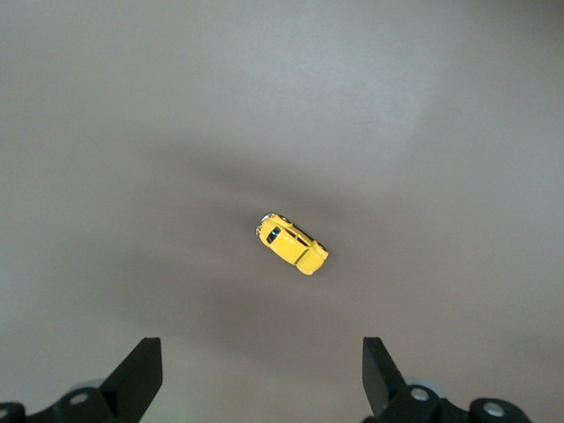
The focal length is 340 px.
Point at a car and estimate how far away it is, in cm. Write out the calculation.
Location: (292, 245)
Endpoints: (261, 221), (321, 266)
Apparent span = √((321 − 261)² + (266 − 221)²) = 75 px
Physical span ≈ 10.7 cm
Distance from the camera = focal length × physical span ÷ apparent span = 340 × 10.7 ÷ 75 = 48.5 cm
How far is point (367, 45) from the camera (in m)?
0.429
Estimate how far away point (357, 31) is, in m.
0.425
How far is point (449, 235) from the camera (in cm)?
49.6
